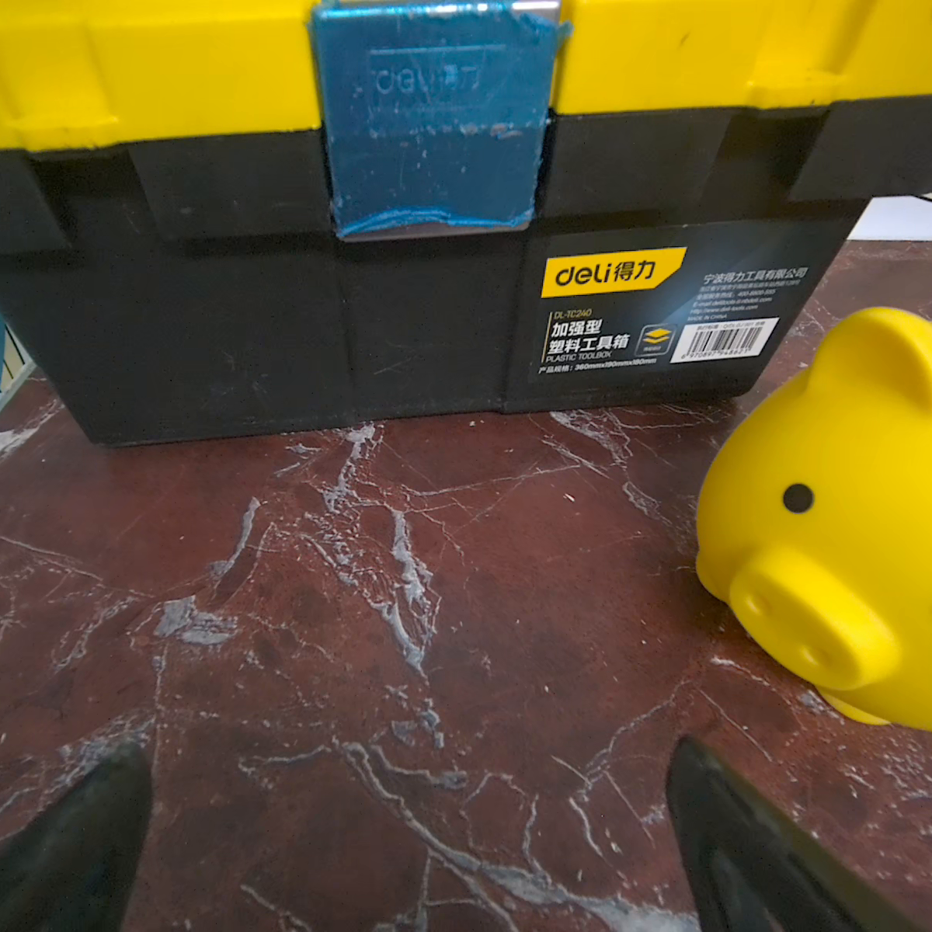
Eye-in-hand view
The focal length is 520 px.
- What's the move from fingertips to the yellow piggy bank, per gripper axis? Answer in m. Leave out the unit. Use signs: + is right and down and forward.
= (0.117, -0.029, 0.039)
